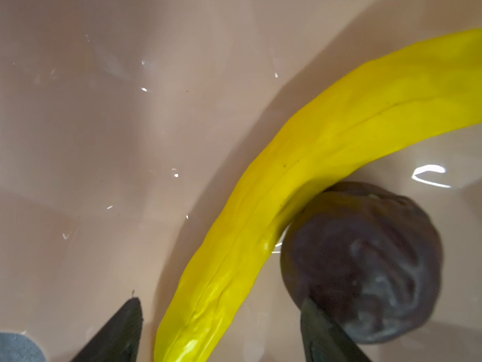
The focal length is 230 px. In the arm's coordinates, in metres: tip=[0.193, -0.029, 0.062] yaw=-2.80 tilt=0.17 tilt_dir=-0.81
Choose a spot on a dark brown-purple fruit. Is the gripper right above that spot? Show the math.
Dark brown-purple fruit: at (363, 249)
Spot straight below the gripper: (220, 278)
Gap right in the image: about 0.050 m
Gap up in the image: about 0.031 m
Image right, in the arm's axes = (cos(yaw), sin(yaw)) = (cos(-2.80), sin(-2.80)) = (-0.942, -0.335)
Image up, in the arm's axes = (-sin(yaw), cos(yaw)) = (0.335, -0.942)
Move = gap right * image right + gap up * image up = 0.050 * (-0.942, -0.335) + 0.031 * (0.335, -0.942) = (-0.037, -0.046) m
Target = tip + move = (0.193, -0.029) + (-0.037, -0.046) = (0.156, -0.075) m
Distance to move = sqrt((-0.037)^2 + (-0.046)^2) = 0.059 m
Lined up (within 0.02 m)? 0.059 >= 0.02, so no
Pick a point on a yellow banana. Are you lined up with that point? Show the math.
Yellow banana: at (457, 80)
Spot straight below the gripper: (220, 278)
Gap right in the image: about 0.066 m
Gap up in the image: about 0.082 m
Image right, in the arm's axes = (cos(yaw), sin(yaw)) = (cos(-2.80), sin(-2.80)) = (-0.942, -0.335)
Image up, in the arm's axes = (-sin(yaw), cos(yaw)) = (0.335, -0.942)
Move = gap right * image right + gap up * image up = 0.066 * (-0.942, -0.335) + 0.082 * (0.335, -0.942) = (-0.035, -0.099) m
Target = tip + move = (0.193, -0.029) + (-0.035, -0.099) = (0.158, -0.128) m
Distance to move = sqrt((-0.035)^2 + (-0.099)^2) = 0.105 m
Lined up (within 0.02 m)? 0.105 >= 0.02, so no
